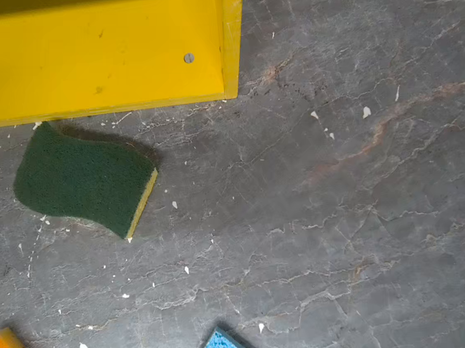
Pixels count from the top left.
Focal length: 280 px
Q: What's the physical length of the green sponge located at <87, 179>? Report lengths in m.
A: 0.116 meters
Q: Test: the green sponge located at <87, 179> width greater than 0.13 meters? Return a boolean.
A: false
Q: Let me know the depth of the yellow underside located at <150, 184>. Report lengths in m.
A: 0.250 meters
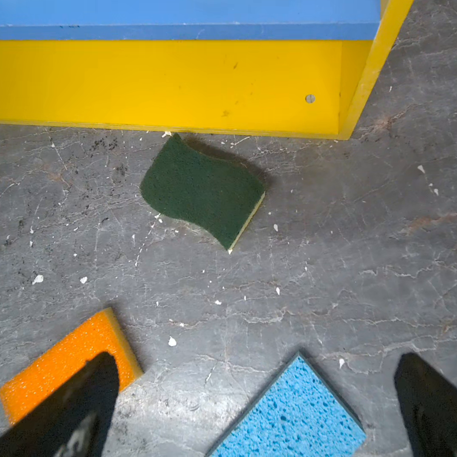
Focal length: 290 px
Q: Let me know the depth of the light blue sponge located at <296, 422>. Report lengths in m.
A: 0.238 meters
